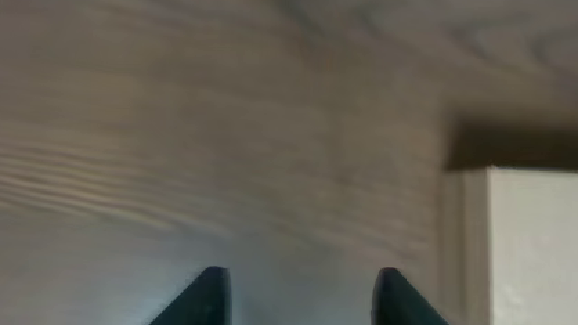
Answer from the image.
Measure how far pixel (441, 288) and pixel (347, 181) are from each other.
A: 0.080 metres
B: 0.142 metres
B
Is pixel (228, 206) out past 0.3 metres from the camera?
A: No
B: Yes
B
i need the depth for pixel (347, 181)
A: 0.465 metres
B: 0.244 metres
A
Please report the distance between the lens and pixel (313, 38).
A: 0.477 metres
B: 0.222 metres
A
